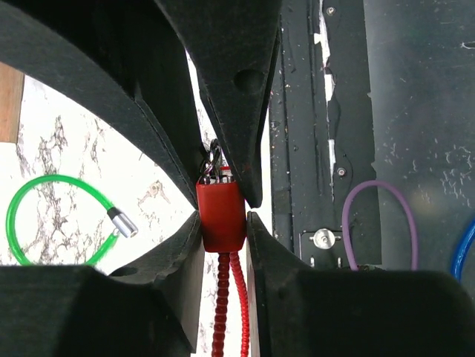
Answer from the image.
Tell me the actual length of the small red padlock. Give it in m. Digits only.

0.032

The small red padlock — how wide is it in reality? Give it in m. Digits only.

0.018

